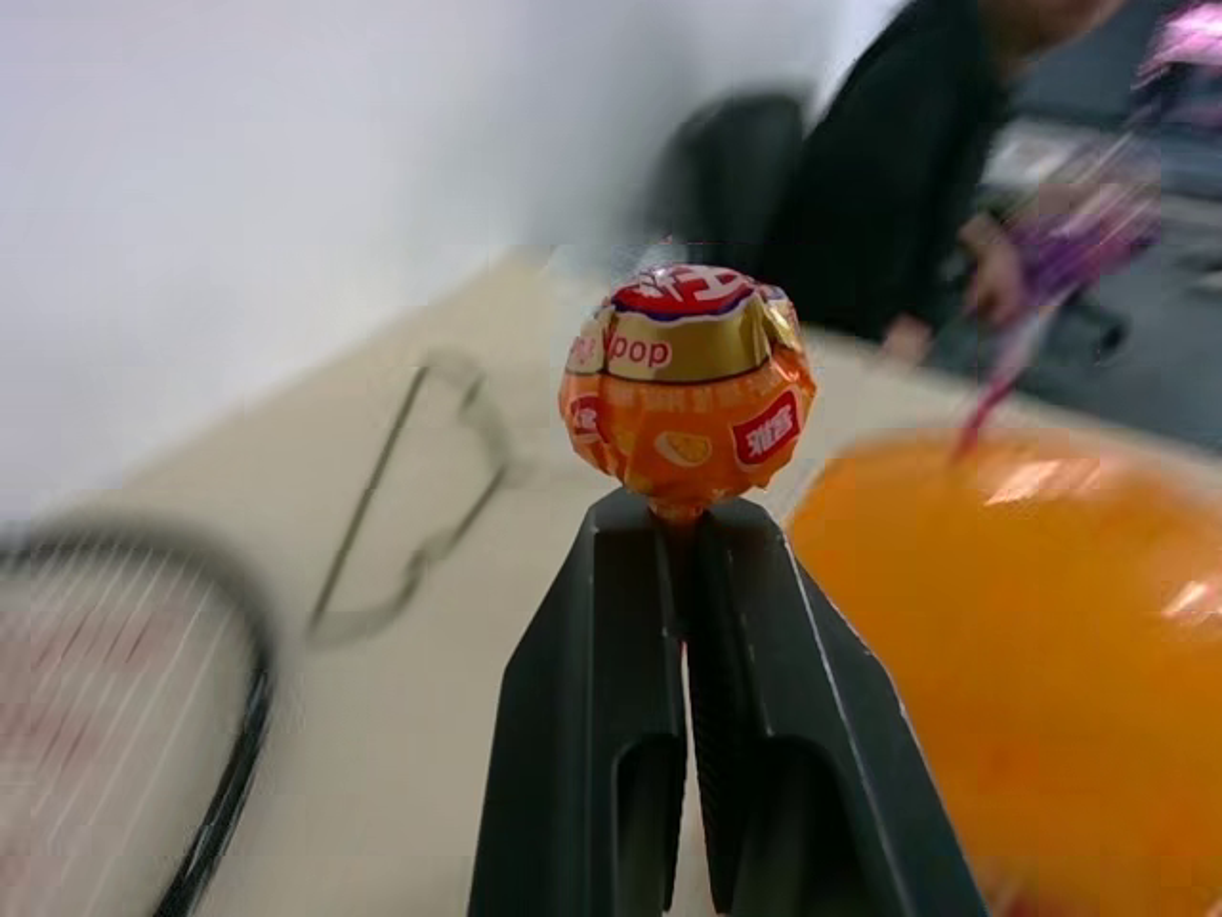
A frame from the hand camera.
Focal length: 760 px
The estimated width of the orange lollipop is 0.026 meters.
